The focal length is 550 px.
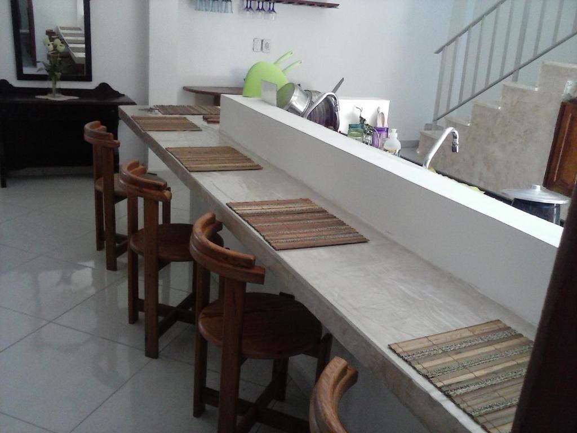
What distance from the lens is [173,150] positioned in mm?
2549

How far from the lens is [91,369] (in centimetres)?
221

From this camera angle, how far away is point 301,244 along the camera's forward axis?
1526 millimetres

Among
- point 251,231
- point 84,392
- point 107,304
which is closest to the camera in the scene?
point 251,231

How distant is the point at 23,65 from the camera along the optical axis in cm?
450

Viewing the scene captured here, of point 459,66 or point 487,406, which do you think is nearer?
point 487,406

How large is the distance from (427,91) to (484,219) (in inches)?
230

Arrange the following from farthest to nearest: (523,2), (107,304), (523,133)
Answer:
1. (523,2)
2. (523,133)
3. (107,304)

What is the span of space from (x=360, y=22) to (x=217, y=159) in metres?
4.13

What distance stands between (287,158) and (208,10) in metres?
3.29

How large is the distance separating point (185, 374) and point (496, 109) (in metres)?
3.57

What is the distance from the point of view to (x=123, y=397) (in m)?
2.06

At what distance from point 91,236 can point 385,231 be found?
2.47 meters

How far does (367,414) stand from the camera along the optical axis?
1674 mm

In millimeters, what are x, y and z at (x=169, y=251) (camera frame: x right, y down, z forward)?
(-496, 147, 2289)

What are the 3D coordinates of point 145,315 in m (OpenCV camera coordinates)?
(-0.62, 0.42, 2.36)

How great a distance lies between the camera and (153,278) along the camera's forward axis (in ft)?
7.37

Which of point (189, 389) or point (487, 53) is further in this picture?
point (487, 53)

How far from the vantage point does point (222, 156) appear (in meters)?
2.50

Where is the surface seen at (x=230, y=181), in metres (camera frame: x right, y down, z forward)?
(-0.23, -0.13, 2.14)

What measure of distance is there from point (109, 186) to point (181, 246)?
2.67 feet

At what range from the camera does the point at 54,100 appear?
432 cm
